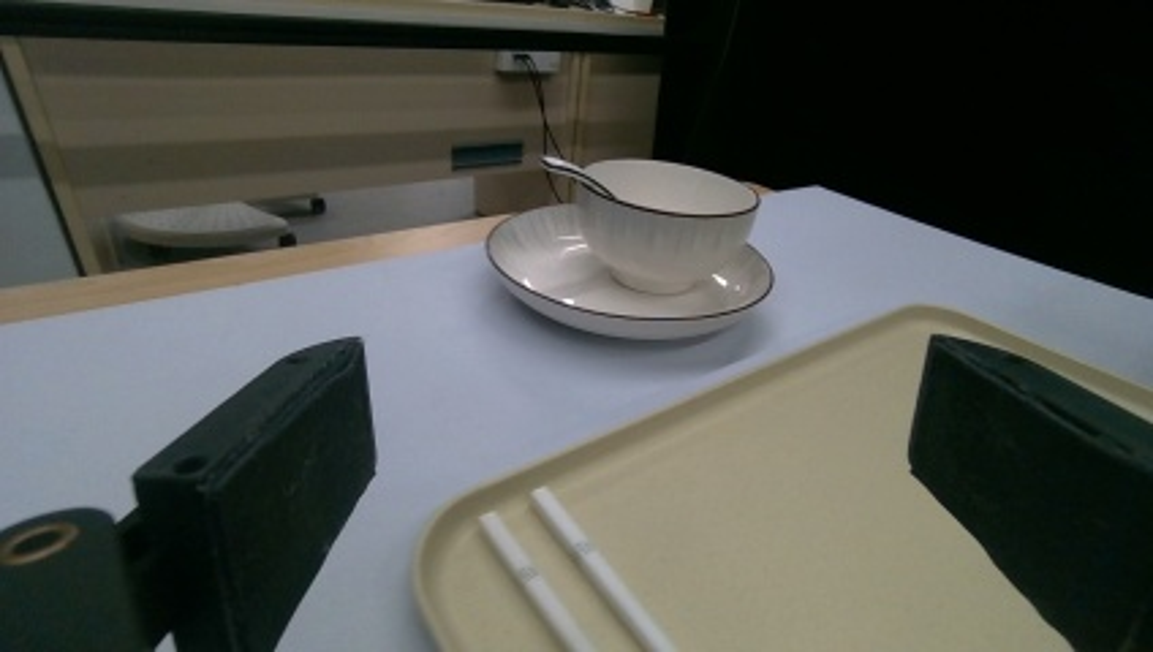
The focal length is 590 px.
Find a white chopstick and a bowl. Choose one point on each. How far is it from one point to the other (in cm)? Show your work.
White chopstick: at (607, 580), depth ≈ 19.5 cm
Bowl: at (667, 232), depth ≈ 32.3 cm
Offset across the image ≈ 14.1 cm
Depth offset = 32.3 - 19.5 = 12.8 cm
Total distance = √(offset across the image² + depth offset²) = √(14.1² + 12.8²) = 19.0 cm
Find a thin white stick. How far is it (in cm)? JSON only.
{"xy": [509, 552], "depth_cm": 19.8}
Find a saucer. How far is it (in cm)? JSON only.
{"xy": [553, 275], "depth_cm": 38.4}
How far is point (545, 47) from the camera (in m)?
1.324
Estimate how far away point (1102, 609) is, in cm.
6.3
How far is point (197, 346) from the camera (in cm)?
29.6
